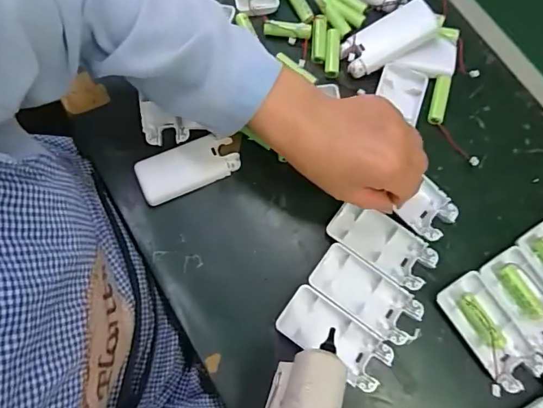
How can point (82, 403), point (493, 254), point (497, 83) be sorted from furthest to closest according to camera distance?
point (497, 83) → point (493, 254) → point (82, 403)

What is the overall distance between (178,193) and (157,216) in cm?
2.9

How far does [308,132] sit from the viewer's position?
318mm

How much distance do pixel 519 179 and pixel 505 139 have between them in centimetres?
4.2

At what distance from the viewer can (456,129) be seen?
0.425m

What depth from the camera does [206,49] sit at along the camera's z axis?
1.048 ft

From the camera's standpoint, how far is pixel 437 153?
0.421 metres

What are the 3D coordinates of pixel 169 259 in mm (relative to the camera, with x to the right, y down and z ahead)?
(-93, 51, 390)

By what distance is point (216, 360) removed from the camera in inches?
14.41

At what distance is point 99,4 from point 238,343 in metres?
0.286

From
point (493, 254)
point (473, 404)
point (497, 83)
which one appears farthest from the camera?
point (497, 83)

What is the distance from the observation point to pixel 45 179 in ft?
0.872

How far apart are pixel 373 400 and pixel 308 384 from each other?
105 mm

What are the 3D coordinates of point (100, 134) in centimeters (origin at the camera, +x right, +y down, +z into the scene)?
(-16.8, -6.8, 42.2)

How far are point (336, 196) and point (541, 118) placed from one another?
0.244 meters

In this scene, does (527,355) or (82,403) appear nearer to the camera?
(82,403)

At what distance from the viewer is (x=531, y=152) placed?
42.5cm

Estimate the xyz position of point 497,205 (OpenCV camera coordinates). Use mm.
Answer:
(214, 1, 409)

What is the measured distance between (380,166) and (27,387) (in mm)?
261

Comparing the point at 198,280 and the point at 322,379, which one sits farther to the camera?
the point at 198,280

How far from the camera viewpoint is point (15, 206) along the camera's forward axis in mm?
236

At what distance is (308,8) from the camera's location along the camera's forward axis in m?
0.453
